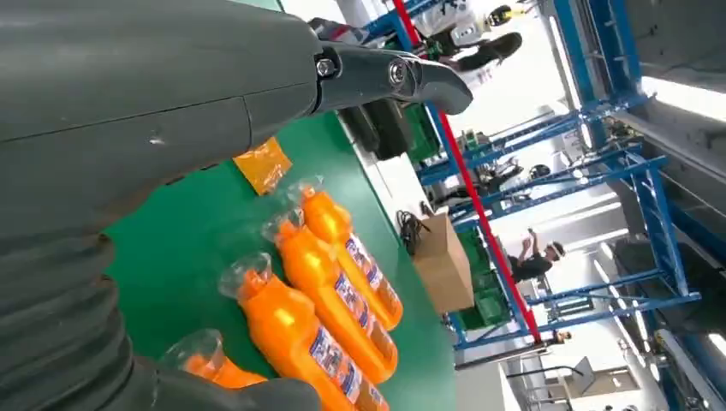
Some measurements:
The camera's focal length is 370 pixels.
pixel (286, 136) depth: 24.6 inches.
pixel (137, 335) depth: 11.8 inches.
